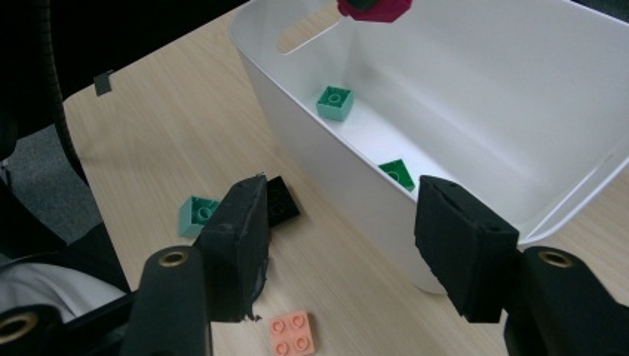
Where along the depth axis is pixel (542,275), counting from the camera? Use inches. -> 2.4 inches, roughly.
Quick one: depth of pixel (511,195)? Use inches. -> About 11.7 inches from the camera.
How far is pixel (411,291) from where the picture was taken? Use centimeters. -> About 27.1 centimeters.
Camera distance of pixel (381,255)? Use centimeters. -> 28.9 centimeters or so.
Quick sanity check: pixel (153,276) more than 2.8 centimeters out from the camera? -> yep
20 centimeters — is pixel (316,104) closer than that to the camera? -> nope
